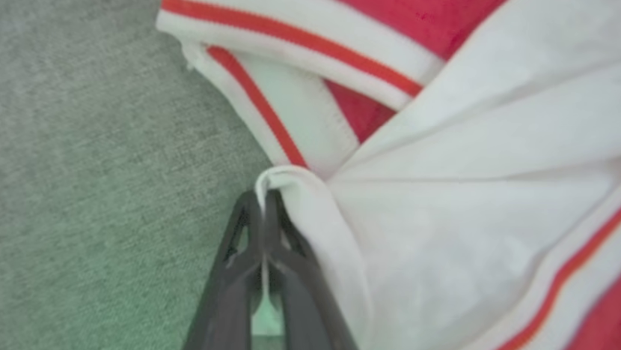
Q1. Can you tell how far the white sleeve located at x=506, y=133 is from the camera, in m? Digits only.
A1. 0.089

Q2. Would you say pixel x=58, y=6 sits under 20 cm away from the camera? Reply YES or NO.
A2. YES

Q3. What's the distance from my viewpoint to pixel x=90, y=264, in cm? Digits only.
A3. 9.6

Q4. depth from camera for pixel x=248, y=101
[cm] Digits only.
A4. 8.7

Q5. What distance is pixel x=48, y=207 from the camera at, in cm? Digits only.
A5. 9.3

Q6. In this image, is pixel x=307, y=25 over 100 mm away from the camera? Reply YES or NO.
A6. NO

